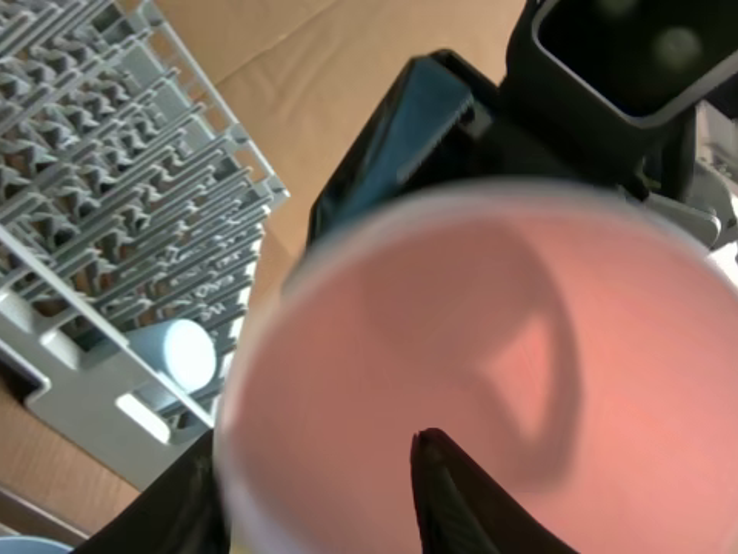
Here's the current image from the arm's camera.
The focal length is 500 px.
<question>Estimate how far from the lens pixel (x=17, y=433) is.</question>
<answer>about 33.0 centimetres</answer>
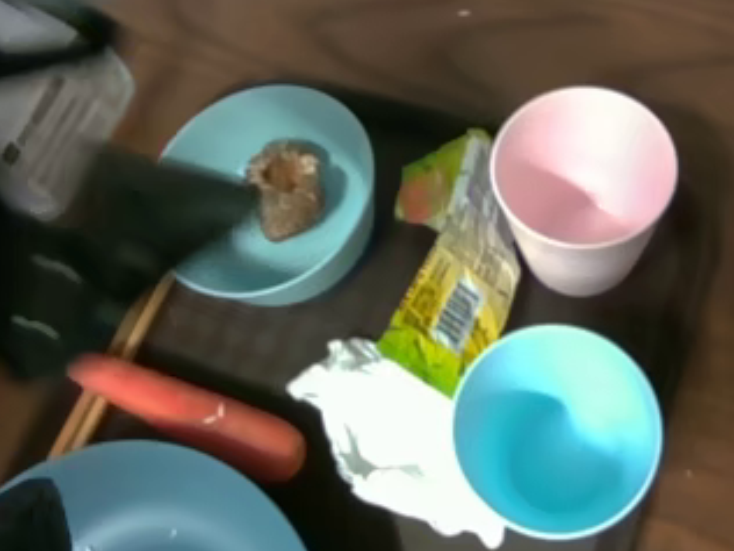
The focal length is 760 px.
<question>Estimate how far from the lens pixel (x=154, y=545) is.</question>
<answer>about 37.1 centimetres</answer>
